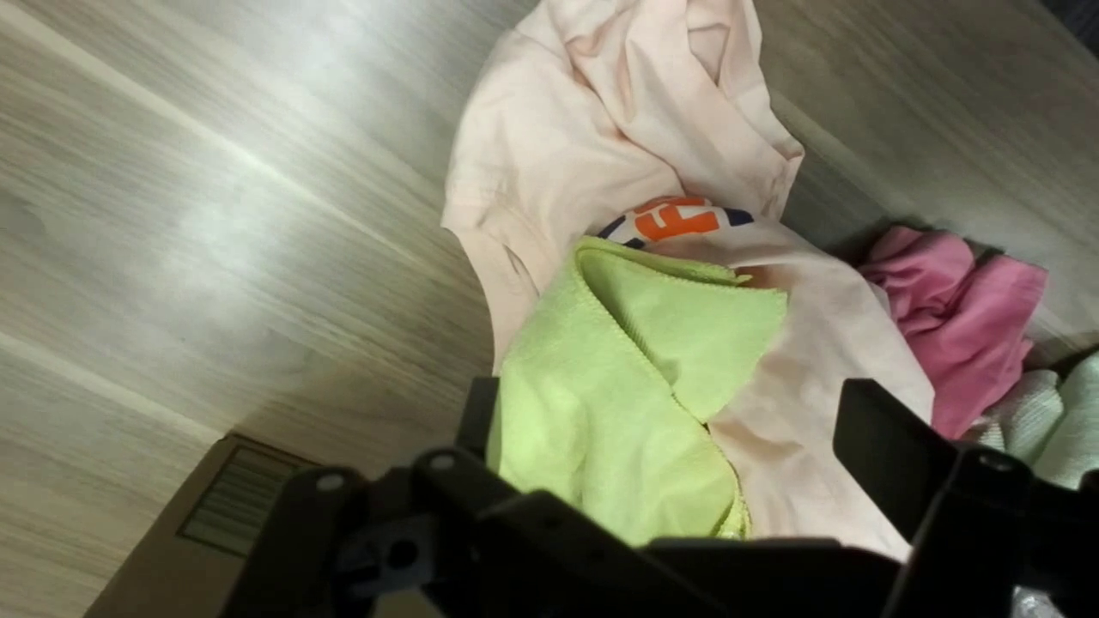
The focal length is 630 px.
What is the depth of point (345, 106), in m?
0.31
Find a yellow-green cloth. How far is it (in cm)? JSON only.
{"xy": [639, 346], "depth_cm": 29.2}
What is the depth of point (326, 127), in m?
0.32
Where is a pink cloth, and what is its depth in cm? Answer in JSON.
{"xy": [963, 305], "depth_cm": 35.8}
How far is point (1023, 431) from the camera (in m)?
0.35
